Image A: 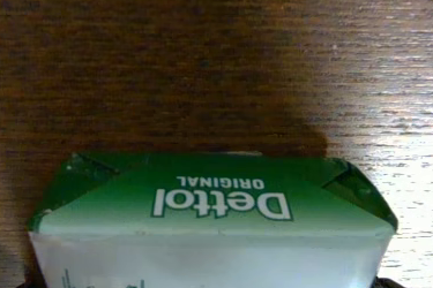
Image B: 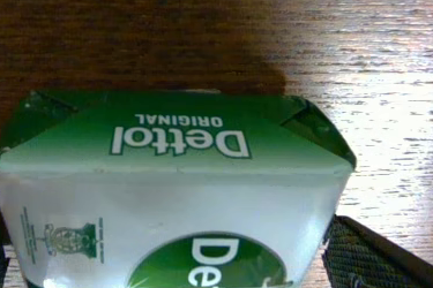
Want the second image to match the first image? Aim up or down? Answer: up
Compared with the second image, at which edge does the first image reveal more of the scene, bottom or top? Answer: top
